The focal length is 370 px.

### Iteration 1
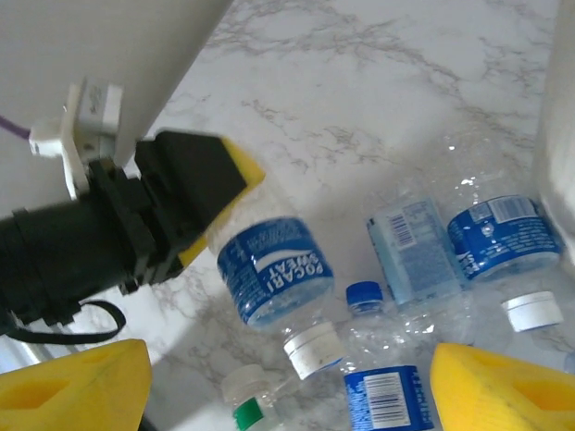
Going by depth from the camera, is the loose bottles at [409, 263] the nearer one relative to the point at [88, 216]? no
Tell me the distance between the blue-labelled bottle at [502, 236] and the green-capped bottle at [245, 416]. 0.241 metres

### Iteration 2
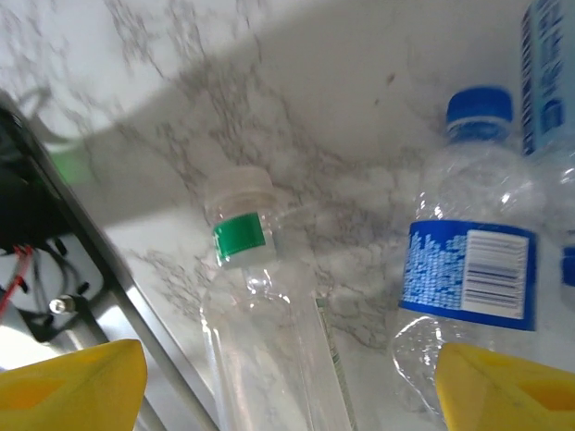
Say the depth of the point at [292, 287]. 0.220 metres
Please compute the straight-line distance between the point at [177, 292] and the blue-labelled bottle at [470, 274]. 0.174 metres
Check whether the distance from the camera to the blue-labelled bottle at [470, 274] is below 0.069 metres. no

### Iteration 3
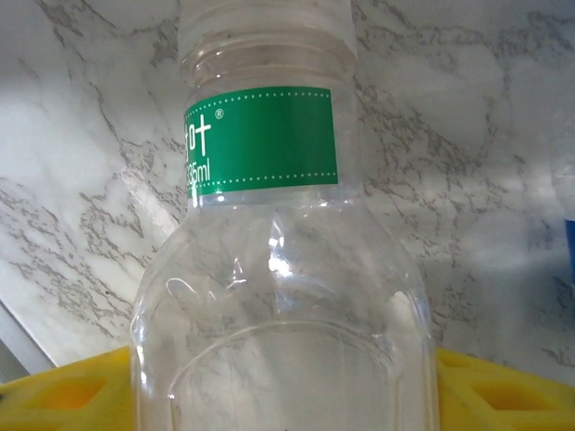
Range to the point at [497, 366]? 0.075 metres
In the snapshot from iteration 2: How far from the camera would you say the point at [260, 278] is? 0.225 metres
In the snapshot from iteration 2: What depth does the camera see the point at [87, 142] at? 0.269 metres
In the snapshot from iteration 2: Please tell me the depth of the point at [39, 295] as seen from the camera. 0.252 metres
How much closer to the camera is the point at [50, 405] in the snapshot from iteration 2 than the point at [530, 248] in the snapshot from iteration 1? 0.178 metres
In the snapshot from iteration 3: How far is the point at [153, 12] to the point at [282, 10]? 0.048 metres
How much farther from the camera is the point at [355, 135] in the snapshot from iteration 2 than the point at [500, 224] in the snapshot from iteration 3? 0.111 metres
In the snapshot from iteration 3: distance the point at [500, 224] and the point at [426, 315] 0.036 metres
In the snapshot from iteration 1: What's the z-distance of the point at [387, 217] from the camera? 0.292 metres
